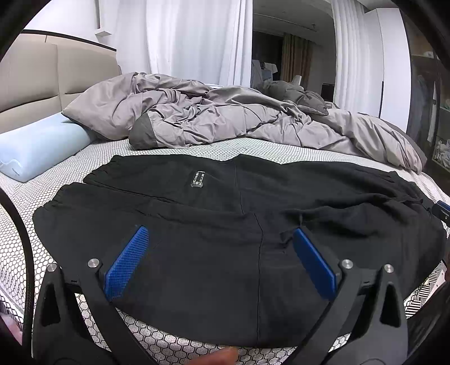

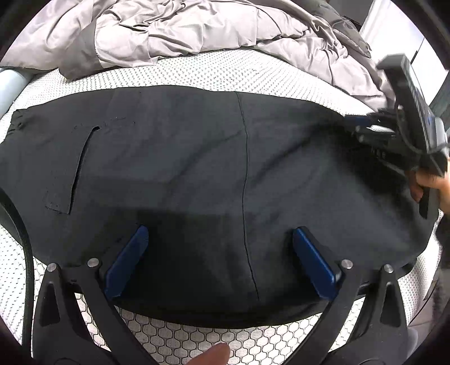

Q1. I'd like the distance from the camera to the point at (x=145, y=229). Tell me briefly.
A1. Maybe 10.9 centimeters.

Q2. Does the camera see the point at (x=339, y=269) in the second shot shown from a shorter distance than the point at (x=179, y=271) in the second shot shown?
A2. yes

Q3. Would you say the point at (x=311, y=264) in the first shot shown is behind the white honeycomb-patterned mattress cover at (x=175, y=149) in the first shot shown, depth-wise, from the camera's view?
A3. no

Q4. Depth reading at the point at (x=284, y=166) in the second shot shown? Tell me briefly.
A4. About 15.5 centimeters from the camera.

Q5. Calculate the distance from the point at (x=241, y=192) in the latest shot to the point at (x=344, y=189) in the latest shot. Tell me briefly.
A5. Around 11.9 centimeters, point to point.

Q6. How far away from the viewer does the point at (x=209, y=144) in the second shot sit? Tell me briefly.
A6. About 15.7 centimeters from the camera.

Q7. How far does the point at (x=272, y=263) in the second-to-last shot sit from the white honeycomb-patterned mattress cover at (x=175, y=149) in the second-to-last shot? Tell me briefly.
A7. Estimated: 54.2 centimeters.

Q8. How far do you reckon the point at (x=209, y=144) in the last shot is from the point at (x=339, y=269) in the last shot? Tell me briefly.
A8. Looks like 14.1 centimeters.

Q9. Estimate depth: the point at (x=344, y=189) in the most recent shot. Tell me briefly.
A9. The point at (x=344, y=189) in the most recent shot sits about 15.4 centimeters away.

